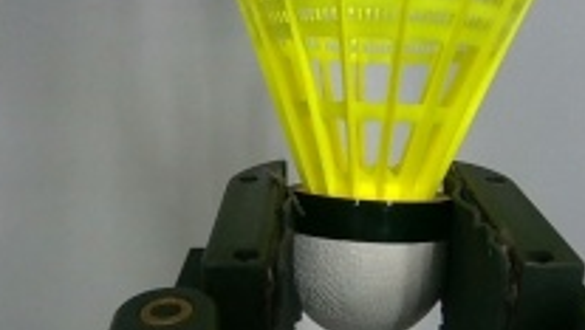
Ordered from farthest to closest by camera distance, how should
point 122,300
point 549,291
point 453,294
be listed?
point 122,300
point 453,294
point 549,291

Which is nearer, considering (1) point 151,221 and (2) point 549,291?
(2) point 549,291

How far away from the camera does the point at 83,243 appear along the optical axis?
19.4 cm

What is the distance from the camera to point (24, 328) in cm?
18.8

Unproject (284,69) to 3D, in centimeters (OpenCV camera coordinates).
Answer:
(-0.1, -1.4, 9.3)

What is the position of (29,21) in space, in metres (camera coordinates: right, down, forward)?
(-0.088, -0.048, 0.210)

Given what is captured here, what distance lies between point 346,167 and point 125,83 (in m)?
0.132

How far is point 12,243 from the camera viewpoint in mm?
194

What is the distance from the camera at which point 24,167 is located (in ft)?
0.654

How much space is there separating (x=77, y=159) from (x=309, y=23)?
0.134 metres

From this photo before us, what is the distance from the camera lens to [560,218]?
0.647ft

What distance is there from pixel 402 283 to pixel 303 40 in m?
0.039

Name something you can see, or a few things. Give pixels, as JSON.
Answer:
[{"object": "yellow plastic mesh shuttlecock", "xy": [374, 69]}]

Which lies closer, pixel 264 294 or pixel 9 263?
pixel 264 294

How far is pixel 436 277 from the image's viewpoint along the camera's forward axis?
3.74 inches

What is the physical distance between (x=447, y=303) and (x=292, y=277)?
26 millimetres

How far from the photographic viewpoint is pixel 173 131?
0.202 metres

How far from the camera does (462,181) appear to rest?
9.9 centimetres
